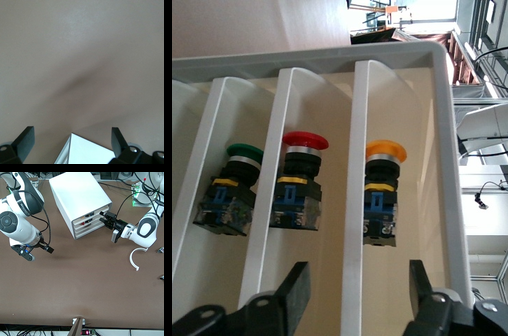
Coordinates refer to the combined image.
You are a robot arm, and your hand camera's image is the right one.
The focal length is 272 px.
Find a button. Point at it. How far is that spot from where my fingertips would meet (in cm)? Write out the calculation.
Where the fingertips would meet: pixel (360, 273), depth ~ 16.4 cm
Button: pixel (382, 192), depth ~ 19.9 cm
Ahead = object depth - fingertip depth = 19.9 - 16.4 = 3.5 cm
Right of the fingertips ~ 1.4 cm
Down from the fingertips ~ -4.6 cm
Straight-line distance = sqrt(ahead**2 + right**2 + down**2) = sqrt(3.5**2 + 1.4**2 + (-4.6)**2) = 5.9 cm
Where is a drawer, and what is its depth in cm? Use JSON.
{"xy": [396, 106], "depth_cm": 26.3}
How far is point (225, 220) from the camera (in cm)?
21.6
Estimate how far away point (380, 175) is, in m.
0.21
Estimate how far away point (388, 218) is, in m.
0.19
